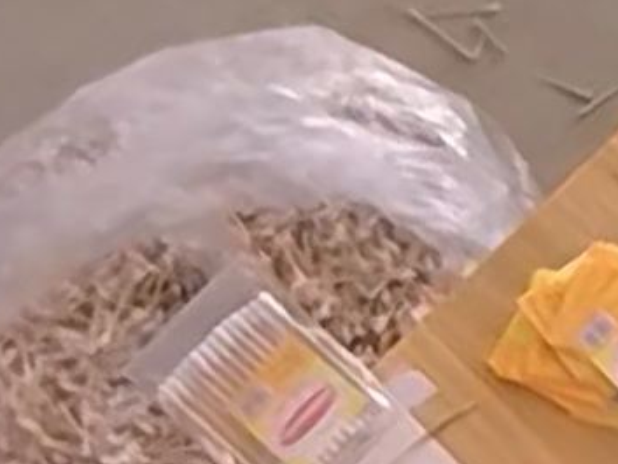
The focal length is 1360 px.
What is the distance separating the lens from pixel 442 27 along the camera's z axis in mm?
1091

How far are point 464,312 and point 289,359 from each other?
0.224 feet

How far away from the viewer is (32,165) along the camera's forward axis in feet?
3.345

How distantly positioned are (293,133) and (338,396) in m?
0.386

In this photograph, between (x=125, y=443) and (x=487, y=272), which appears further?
(x=125, y=443)

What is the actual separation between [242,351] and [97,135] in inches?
19.79

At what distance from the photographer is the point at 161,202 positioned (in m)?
0.898

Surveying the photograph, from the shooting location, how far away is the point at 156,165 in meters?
0.912

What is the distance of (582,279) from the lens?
0.500 meters

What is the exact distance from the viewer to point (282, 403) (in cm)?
51.1

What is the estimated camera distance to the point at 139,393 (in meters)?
0.913

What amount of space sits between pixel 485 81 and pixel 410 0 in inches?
3.54

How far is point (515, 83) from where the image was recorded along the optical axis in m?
1.088

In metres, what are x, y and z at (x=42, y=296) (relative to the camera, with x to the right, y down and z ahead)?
(-0.171, 0.041, 0.917)

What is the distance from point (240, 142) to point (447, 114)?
15.9 cm

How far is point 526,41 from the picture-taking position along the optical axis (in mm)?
1092

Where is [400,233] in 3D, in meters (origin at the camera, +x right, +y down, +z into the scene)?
(0.061, 0.001, 0.915)

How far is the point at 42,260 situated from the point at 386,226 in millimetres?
223

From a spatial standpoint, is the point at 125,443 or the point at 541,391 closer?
the point at 541,391

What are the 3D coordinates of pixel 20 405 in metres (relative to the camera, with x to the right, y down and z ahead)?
(-0.185, 0.111, 0.919)

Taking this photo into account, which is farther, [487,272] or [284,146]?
[284,146]
